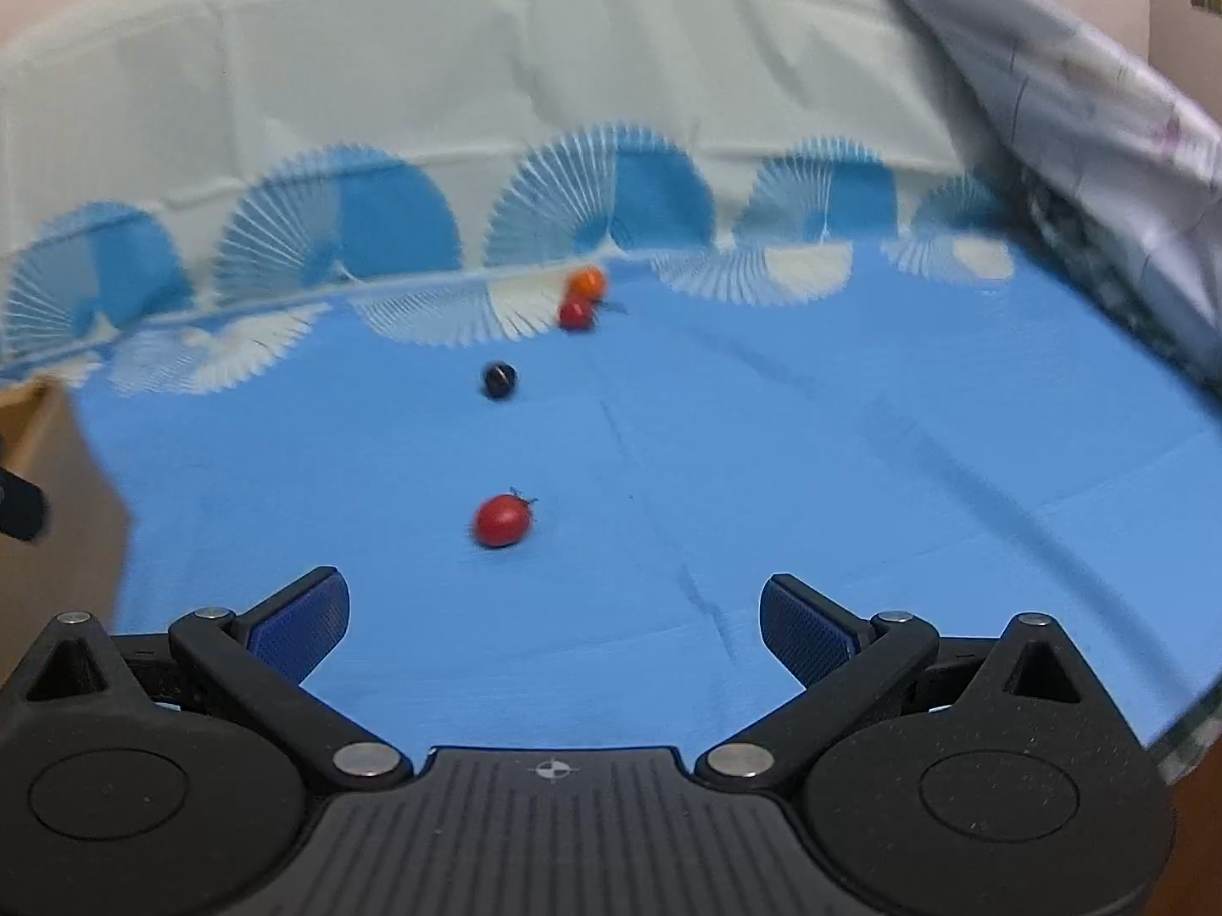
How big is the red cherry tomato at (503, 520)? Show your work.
Physical size ≈ 3.4 cm
Endpoints: (475, 520), (531, 520)
Size in pixels = 531 − 475 = 56 px
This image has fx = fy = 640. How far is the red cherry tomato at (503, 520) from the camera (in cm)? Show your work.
Depth = focal length × physical size ÷ size in pixels = 640 × 3.4 ÷ 56 = 38.9 cm
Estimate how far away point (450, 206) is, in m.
0.647
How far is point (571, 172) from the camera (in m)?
0.658
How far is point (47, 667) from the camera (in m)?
0.064
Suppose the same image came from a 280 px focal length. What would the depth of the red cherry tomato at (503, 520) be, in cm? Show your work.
Depth = focal length × physical size ÷ size in pixels = 280 × 3.4 ÷ 56 = 17.0 cm
